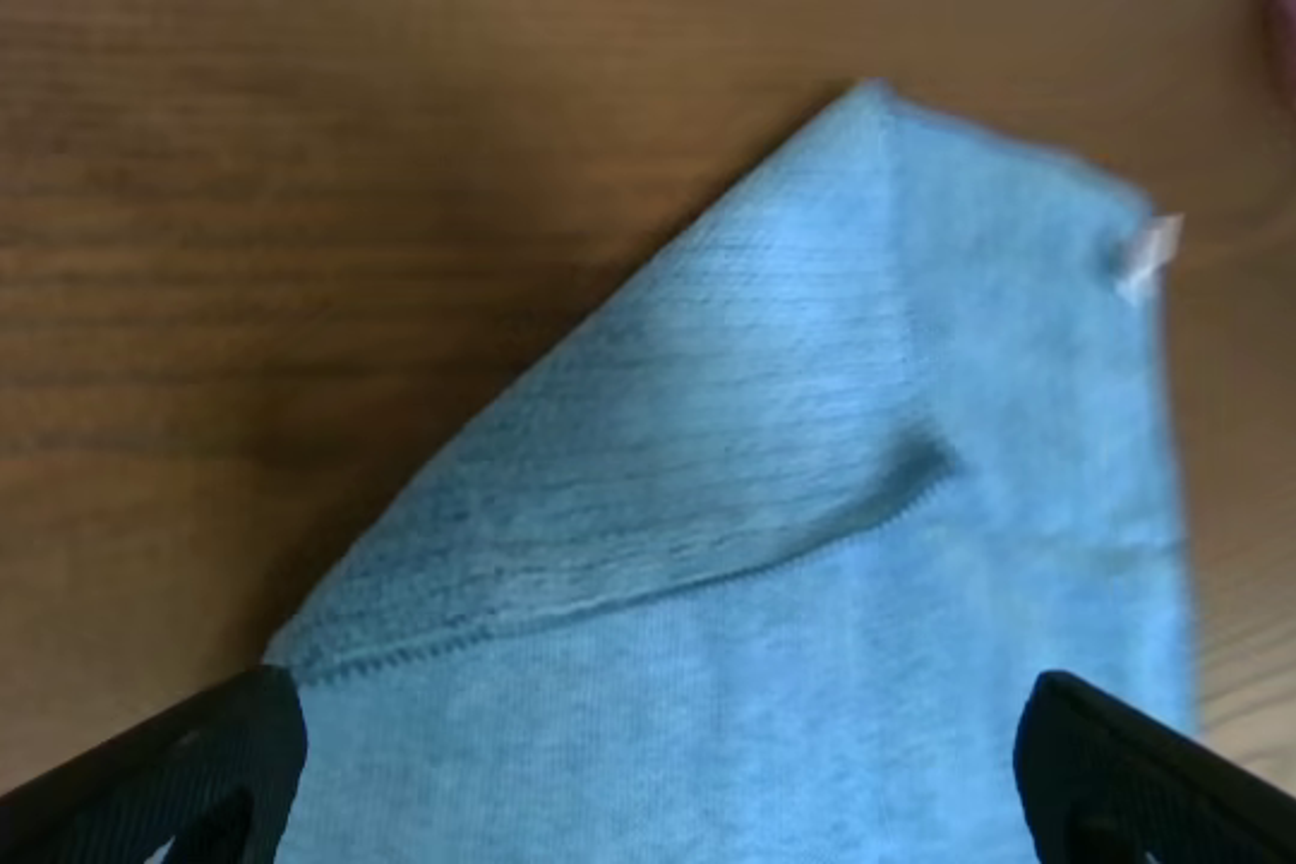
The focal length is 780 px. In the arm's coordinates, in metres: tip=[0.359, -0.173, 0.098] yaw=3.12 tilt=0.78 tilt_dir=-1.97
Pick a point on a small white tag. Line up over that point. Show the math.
Small white tag: pixel (1153, 250)
Going straight down, the gripper lands at: (497, 672)
Error right in the picture ≈ 0.245 m
Error up in the picture ≈ 0.158 m
Picture right, in the arm's axes = (cos(yaw), sin(yaw)) = (cos(3.12), sin(3.12)) = (-1.000, 0.022)
Picture up, in the arm's axes = (-sin(yaw), cos(yaw)) = (-0.022, -1.000)
Move = error right × picture right + error up × picture up = 0.245 × (-1.000, 0.022) + 0.158 × (-0.022, -1.000) = (-0.248, -0.153) m
Goal = tip + move = (0.359, -0.173) + (-0.248, -0.153) = (0.111, -0.326) m
Distance to move = √((-0.248)² + (-0.153)²) = 0.291 m
Lined up before the move (within 0.02 m)? 0.291 ≥ 0.02, so no
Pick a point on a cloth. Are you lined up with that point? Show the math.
Cloth: pixel (678, 637)
Going straight down, the gripper lands at: (497, 672)
Error right in the picture ≈ 0.048 m
Error up in the picture ≈ 0.009 m
Picture right, in the arm's axes = (cos(yaw), sin(yaw)) = (cos(3.12), sin(3.12)) = (-1.000, 0.022)
Picture up, in the arm's axes = (-sin(yaw), cos(yaw)) = (-0.022, -1.000)
Move = error right × picture right + error up × picture up = 0.048 × (-1.000, 0.022) + 0.009 × (-0.022, -1.000) = (-0.048, -0.008) m
Goal = tip + move = (0.359, -0.173) + (-0.048, -0.008) = (0.311, -0.181) m
Distance to move = √((-0.048)² + (-0.008)²) = 0.049 m
Lined up (within 0.02 m)? 0.049 ≥ 0.02, so no
